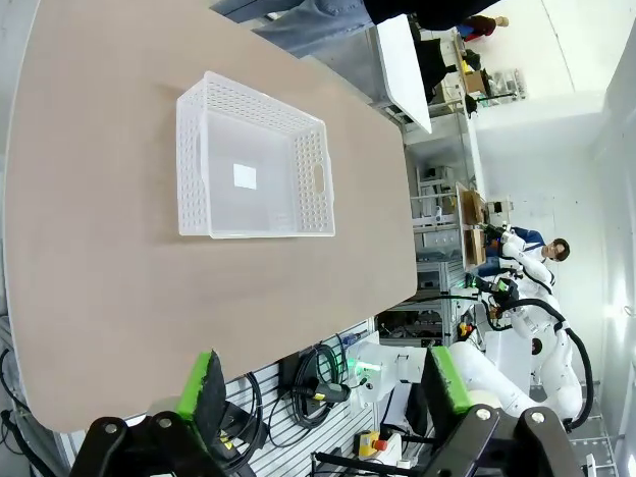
camera depth of the point at (546, 32) ... 3709 mm
the point at (53, 408) depth (from camera) ... 283 mm
more distant: the point at (153, 423) or the point at (336, 459) ... The point at (336, 459)
the point at (247, 247) distance from viewpoint ... 560 mm
dist the point at (247, 247) to the point at (445, 305) ... 2130 mm
the point at (432, 288) z-depth ... 2486 mm
the point at (445, 305) camera distance ... 2397 mm
